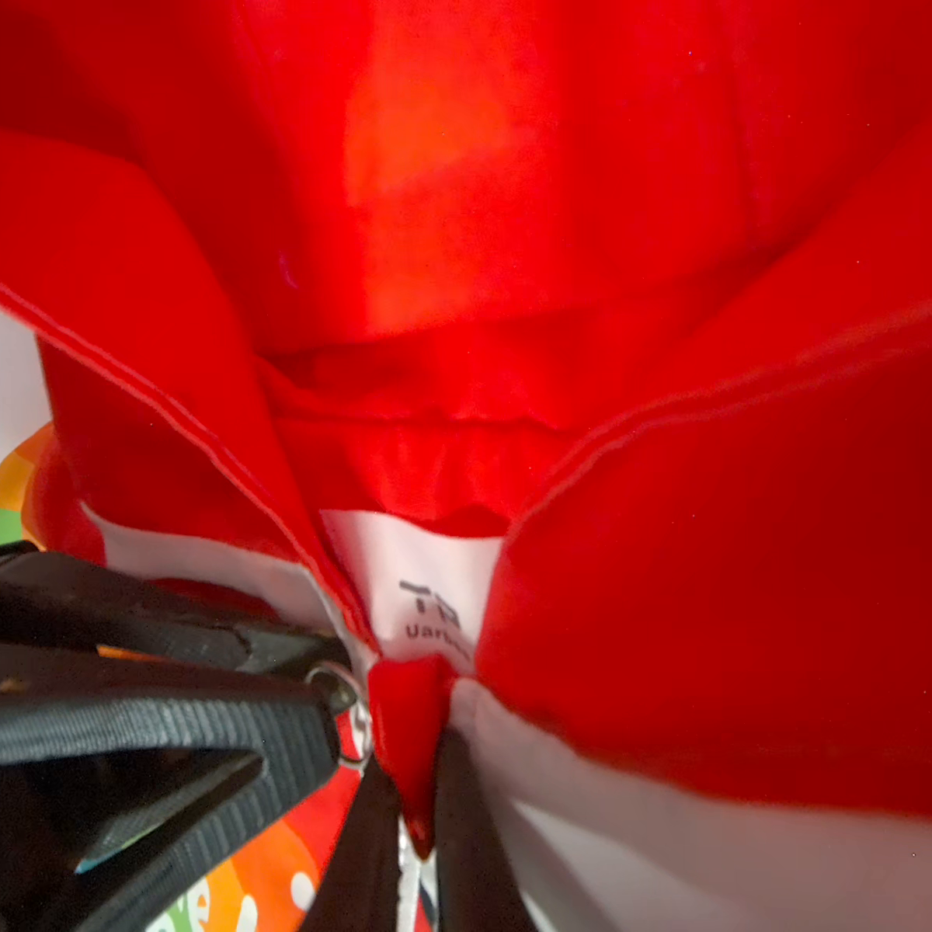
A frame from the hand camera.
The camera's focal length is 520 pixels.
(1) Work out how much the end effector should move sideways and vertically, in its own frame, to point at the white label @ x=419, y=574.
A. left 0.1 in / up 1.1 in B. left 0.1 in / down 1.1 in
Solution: A. left 0.1 in / up 1.1 in
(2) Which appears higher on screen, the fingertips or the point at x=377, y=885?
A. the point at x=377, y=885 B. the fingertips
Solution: B. the fingertips
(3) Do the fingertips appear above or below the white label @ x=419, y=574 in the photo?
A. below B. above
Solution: A. below
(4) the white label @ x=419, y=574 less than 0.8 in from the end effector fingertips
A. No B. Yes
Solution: A. No
